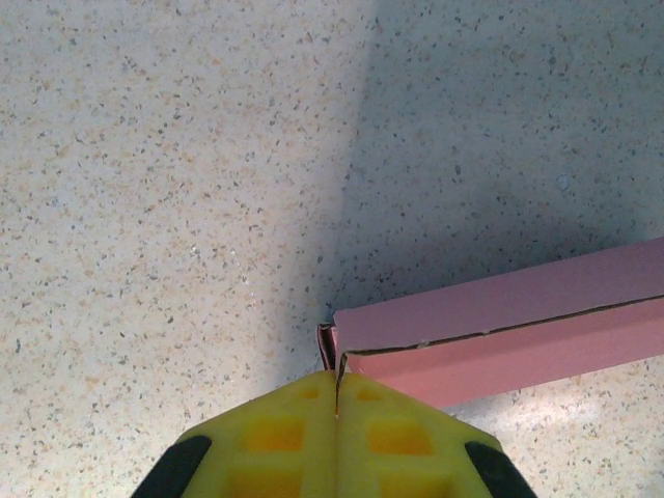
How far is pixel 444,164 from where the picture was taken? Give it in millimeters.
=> Maybe 234 millimeters.
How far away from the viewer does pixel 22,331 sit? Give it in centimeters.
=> It's 22.6 centimeters away.
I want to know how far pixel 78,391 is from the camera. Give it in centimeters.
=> Pixel 78,391 sits about 22.8 centimeters away.
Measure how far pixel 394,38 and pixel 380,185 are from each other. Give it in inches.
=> Looks like 3.3 inches.
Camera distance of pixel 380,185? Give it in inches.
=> Maybe 9.1 inches.
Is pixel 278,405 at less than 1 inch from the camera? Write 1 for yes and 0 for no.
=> 0
